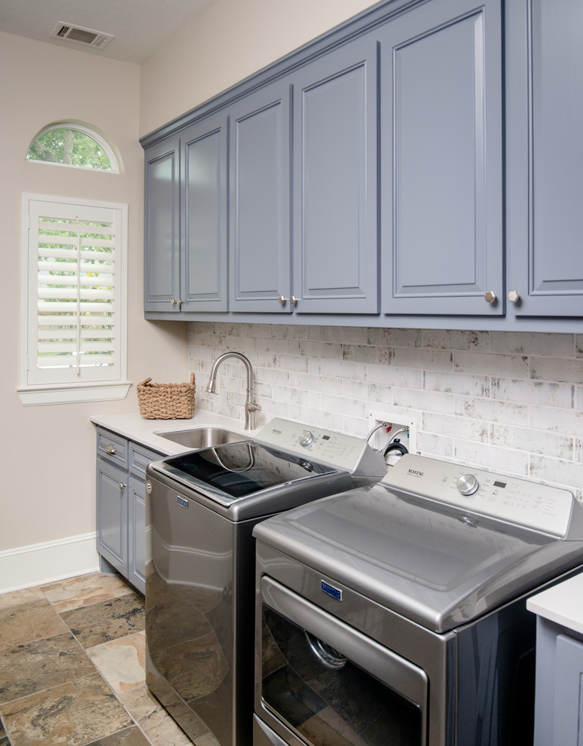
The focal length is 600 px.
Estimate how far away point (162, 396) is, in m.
3.201
